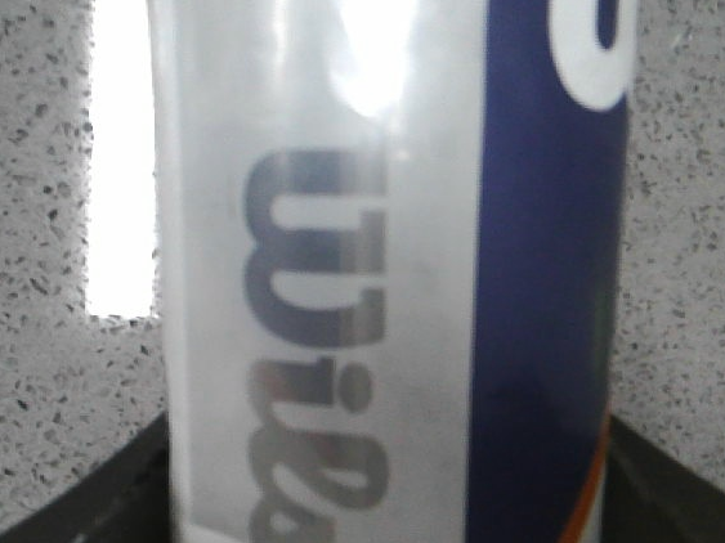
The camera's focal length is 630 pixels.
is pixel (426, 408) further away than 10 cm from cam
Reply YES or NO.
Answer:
NO
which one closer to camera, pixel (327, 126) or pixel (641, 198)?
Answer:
Should be pixel (327, 126).
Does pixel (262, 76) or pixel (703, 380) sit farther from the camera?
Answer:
Pixel (703, 380), by depth.
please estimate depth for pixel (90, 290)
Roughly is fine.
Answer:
15 cm, roughly.
